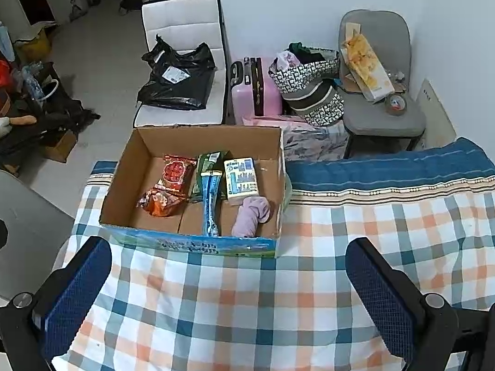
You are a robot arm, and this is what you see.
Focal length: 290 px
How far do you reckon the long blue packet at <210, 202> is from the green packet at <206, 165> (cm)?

8.8 centimeters.

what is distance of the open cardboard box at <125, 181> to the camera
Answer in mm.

598 millimeters.

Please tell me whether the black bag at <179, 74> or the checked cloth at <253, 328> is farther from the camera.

The black bag.

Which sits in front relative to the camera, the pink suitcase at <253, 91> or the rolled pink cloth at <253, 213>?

The rolled pink cloth.

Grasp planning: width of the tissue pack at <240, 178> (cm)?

6.5 centimeters.

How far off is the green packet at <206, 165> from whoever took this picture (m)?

0.621 meters.

